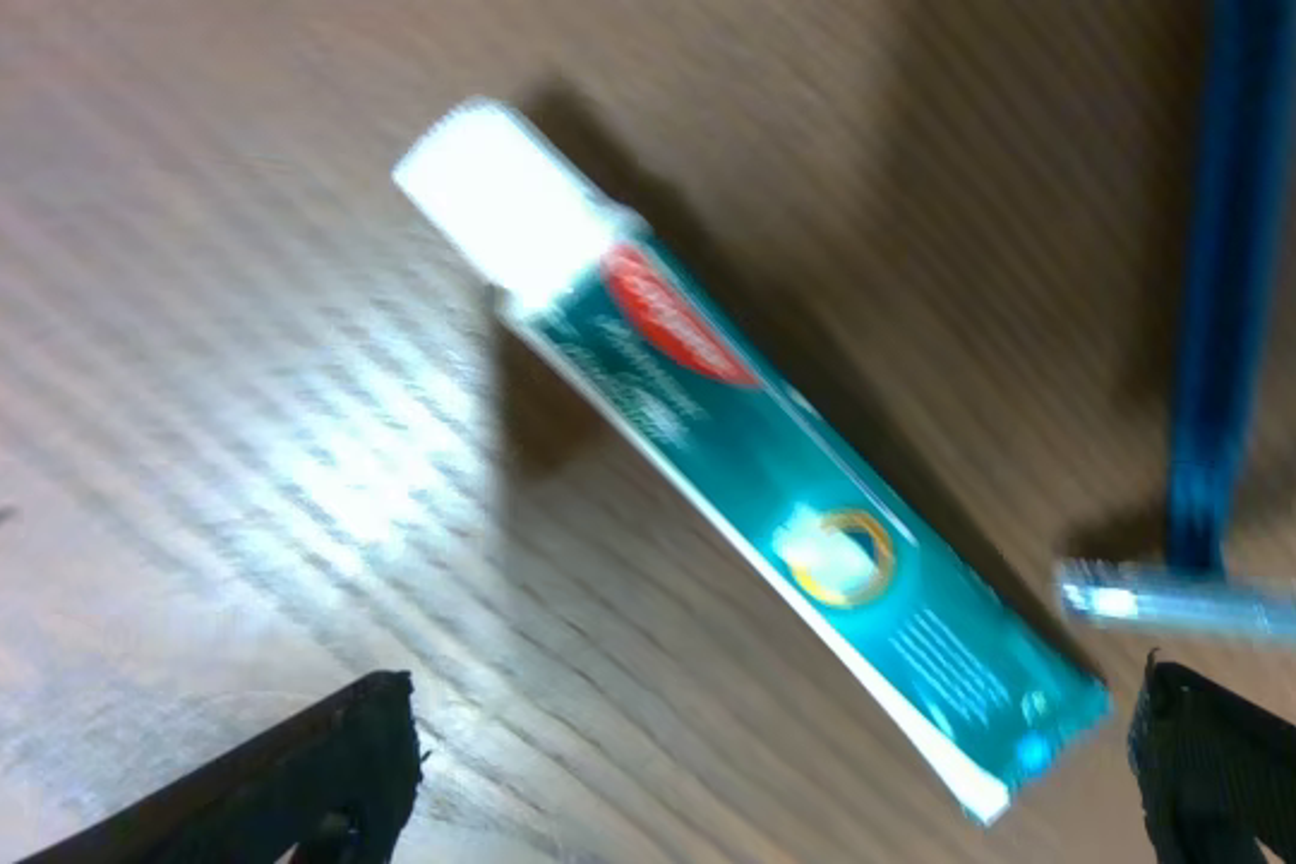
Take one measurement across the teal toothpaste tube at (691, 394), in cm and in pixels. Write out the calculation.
Real span ≈ 14.6 cm
Edge pixels: (431, 127), (1050, 764)
Span in pixels = √((1050 - 431)² + (764 - 127)²) = 888 px
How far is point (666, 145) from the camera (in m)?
0.114
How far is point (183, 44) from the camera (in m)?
0.104
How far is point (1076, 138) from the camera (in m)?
0.121
